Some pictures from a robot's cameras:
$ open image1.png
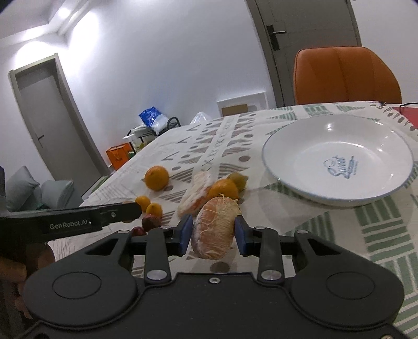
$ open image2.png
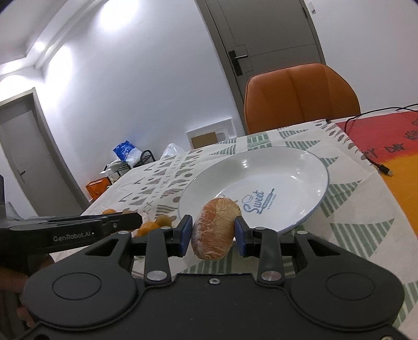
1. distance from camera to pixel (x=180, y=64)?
The picture puts pixel (x=180, y=64) at a depth of 1.57 m.
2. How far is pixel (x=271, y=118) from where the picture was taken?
From where the picture was taken, pixel (x=271, y=118) is about 0.70 m away.
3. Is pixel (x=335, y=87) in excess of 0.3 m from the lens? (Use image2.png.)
yes
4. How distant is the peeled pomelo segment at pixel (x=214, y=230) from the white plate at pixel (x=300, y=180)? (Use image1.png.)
The 3D distance between the white plate at pixel (x=300, y=180) and the peeled pomelo segment at pixel (x=214, y=230) comes to 0.16 m.
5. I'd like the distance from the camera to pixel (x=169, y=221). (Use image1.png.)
Along the camera's viewing axis, pixel (x=169, y=221) is 0.25 m out.
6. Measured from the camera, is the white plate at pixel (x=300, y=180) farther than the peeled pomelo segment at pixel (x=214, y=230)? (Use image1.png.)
yes
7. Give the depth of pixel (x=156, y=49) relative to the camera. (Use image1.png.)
The camera is separated from pixel (x=156, y=49) by 1.61 m.
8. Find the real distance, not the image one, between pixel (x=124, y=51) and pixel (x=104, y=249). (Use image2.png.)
As the crow flies, pixel (x=124, y=51) to pixel (x=104, y=249) is 2.13 m.
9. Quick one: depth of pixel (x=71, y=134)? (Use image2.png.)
The camera is separated from pixel (x=71, y=134) by 2.15 m.
